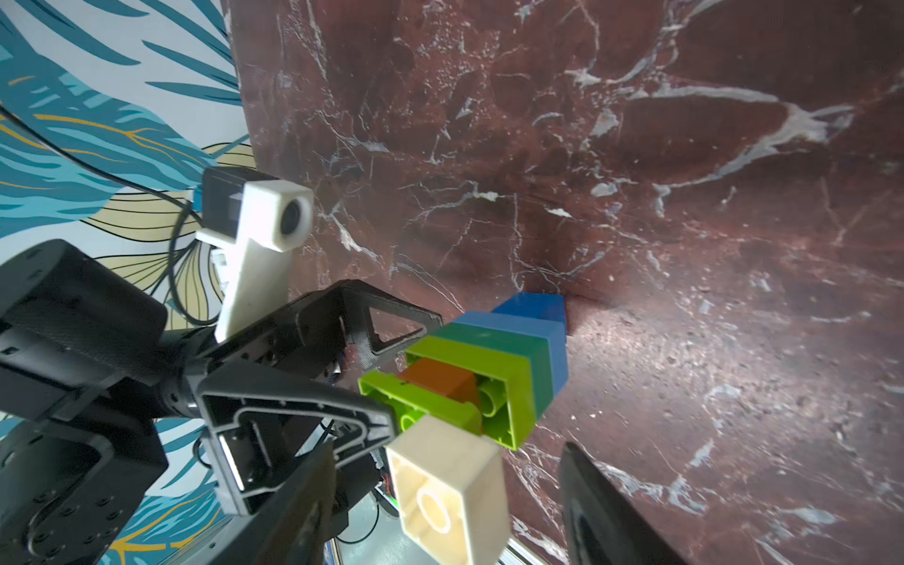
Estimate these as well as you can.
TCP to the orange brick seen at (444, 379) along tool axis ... 4.2 cm
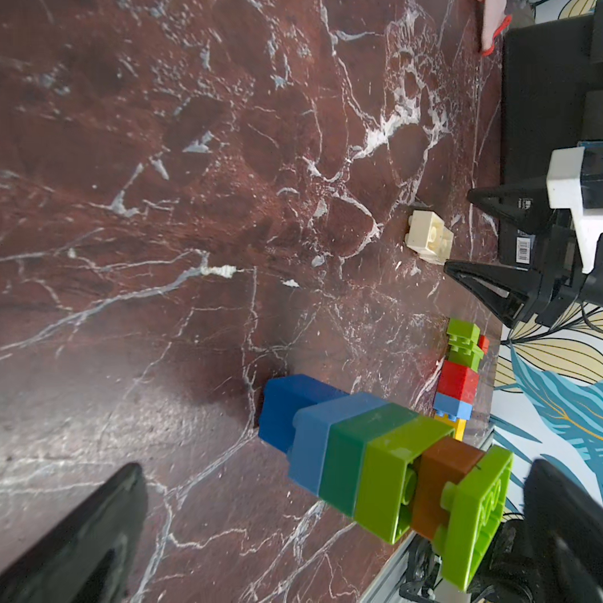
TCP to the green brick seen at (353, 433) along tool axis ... 5.8 cm
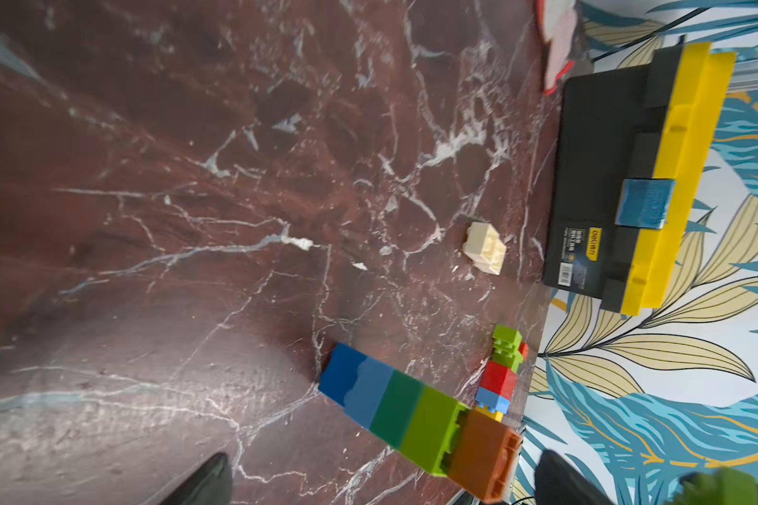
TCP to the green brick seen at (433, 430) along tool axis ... 3.8 cm
